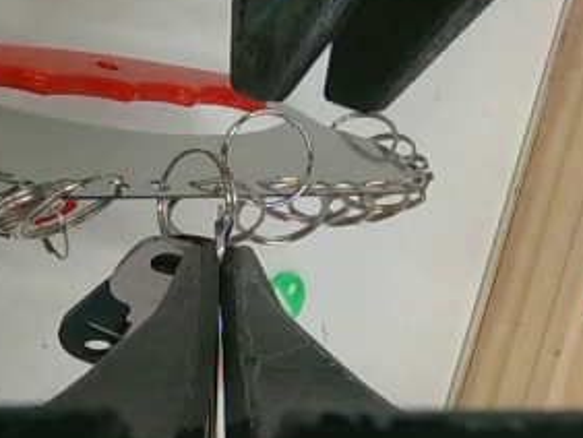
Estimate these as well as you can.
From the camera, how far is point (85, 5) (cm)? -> 25.5 centimetres
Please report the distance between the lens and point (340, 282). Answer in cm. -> 36.6 centimetres
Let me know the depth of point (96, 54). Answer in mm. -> 259 millimetres
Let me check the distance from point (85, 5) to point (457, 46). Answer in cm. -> 19.4 centimetres
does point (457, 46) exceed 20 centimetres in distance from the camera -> yes
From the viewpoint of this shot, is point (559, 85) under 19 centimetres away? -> no
